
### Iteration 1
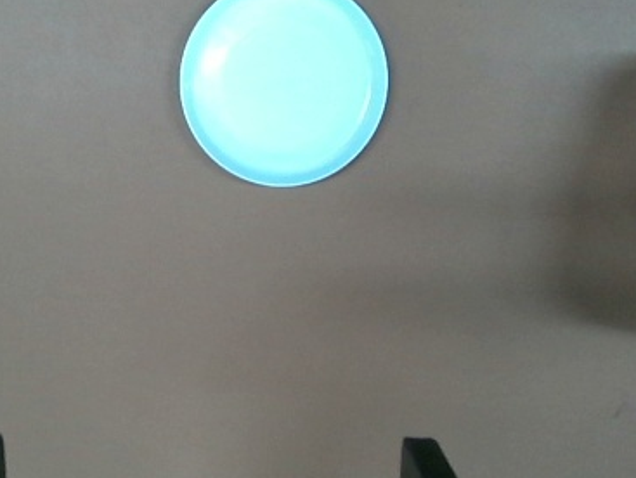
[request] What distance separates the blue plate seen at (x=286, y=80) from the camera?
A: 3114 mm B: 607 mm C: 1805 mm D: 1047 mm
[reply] B: 607 mm
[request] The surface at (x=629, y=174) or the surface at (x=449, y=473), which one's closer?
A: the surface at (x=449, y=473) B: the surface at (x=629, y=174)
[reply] A: the surface at (x=449, y=473)

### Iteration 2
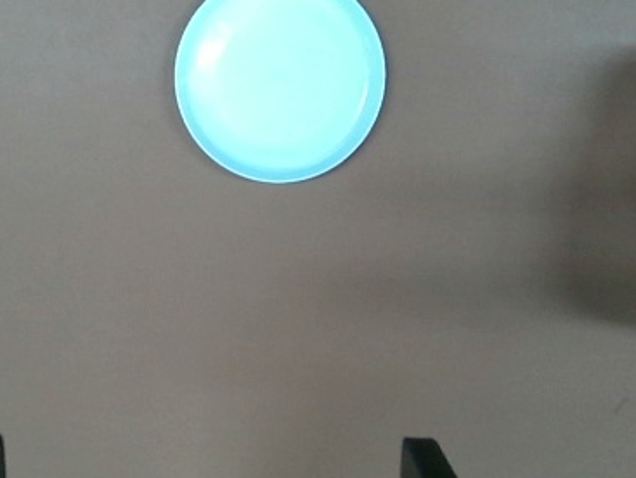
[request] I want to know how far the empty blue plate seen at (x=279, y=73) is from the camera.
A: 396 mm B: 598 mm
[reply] B: 598 mm
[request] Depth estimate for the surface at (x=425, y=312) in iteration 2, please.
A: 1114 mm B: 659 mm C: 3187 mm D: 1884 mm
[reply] B: 659 mm

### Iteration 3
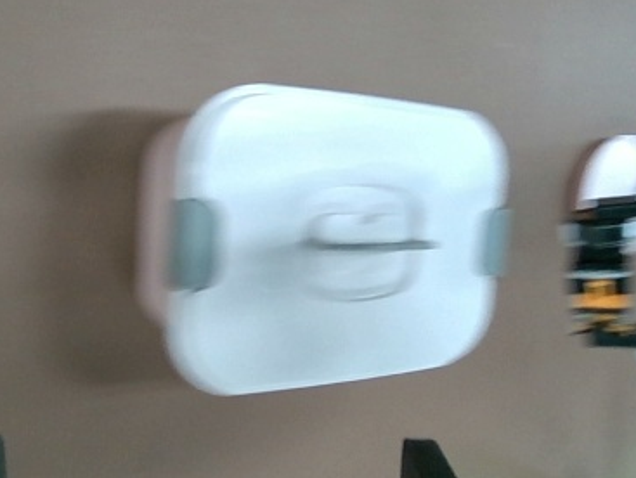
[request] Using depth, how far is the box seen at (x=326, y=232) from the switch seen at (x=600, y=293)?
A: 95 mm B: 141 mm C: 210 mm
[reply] C: 210 mm
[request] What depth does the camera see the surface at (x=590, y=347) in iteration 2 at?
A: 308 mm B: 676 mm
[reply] B: 676 mm
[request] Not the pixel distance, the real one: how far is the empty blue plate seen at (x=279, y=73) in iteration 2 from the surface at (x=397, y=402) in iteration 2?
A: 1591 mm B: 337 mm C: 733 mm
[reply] B: 337 mm
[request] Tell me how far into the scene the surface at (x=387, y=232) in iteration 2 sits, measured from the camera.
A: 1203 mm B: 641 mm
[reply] B: 641 mm
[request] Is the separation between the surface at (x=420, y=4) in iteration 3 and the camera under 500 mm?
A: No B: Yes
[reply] A: No
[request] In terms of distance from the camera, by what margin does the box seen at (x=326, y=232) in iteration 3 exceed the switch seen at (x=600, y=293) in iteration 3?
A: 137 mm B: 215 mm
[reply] A: 137 mm
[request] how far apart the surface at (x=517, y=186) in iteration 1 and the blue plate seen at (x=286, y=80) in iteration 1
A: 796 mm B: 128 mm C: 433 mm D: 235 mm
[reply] D: 235 mm
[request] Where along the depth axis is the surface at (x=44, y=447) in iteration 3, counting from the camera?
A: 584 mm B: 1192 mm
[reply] A: 584 mm
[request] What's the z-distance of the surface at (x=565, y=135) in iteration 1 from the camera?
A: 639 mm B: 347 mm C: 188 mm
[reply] A: 639 mm
